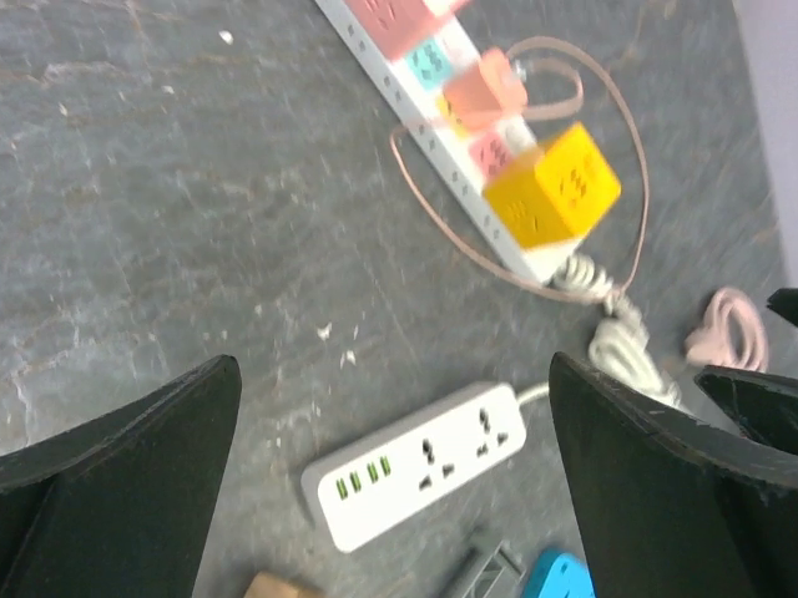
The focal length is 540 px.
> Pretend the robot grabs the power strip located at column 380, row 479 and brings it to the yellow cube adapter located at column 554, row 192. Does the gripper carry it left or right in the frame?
Right
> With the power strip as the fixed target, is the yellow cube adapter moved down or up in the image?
Down
